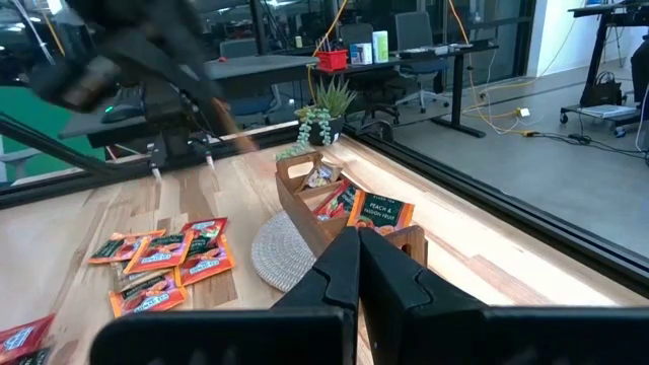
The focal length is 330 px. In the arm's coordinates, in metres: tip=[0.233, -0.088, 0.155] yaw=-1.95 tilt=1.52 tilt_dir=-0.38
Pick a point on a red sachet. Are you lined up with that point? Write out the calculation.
Red sachet: pixel (21, 339)
Going straight down, the gripper lands: below the image
Error right in the image ~ -0.323 m
Error up in the image ~ 0.129 m
Image right, in the arm's axes = (cos(yaw), sin(yaw)) = (cos(-1.95), sin(-1.95)) = (-0.370, -0.929)
Image up, in the arm's axes = (-sin(yaw), cos(yaw)) = (0.929, -0.370)
Move = error right * image right + error up * image up = -0.323 * (-0.370, -0.929) + 0.129 * (0.929, -0.370) = (0.239, 0.252) m
New position = tip + move = (0.233, -0.088) + (0.239, 0.252) = (0.472, 0.164) m
Length of the move = sqrt(0.239**2 + 0.252**2) = 0.347 m
Lined up (within 0.02 m)? 0.347 >= 0.02, so no
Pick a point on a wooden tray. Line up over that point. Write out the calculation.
Wooden tray: pixel (318, 232)
Going straight down, the gripper lands: below the image
Error right in the image ~ -0.038 m
Error up in the image ~ 0.197 m
Image right, in the arm's axes = (cos(yaw), sin(yaw)) = (cos(-1.95), sin(-1.95)) = (-0.370, -0.929)
Image up, in the arm's axes = (-sin(yaw), cos(yaw)) = (0.929, -0.370)
Move = error right * image right + error up * image up = -0.038 * (-0.370, -0.929) + 0.197 * (0.929, -0.370) = (0.197, -0.038) m
New position = tip + move = (0.233, -0.088) + (0.197, -0.038) = (0.430, -0.126) m
Length of the move = sqrt(0.197**2 + (-0.038)**2) = 0.201 m
Lined up to begin with (within 0.02 m)? 0.201 >= 0.02, so no
